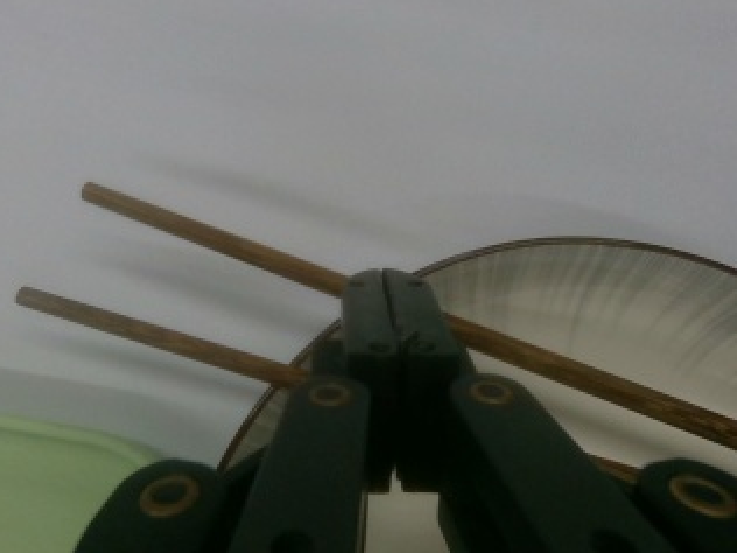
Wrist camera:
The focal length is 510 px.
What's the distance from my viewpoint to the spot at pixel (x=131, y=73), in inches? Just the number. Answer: 6
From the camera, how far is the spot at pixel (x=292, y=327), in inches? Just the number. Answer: 6
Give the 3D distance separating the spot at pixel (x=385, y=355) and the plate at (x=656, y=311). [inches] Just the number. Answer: 5
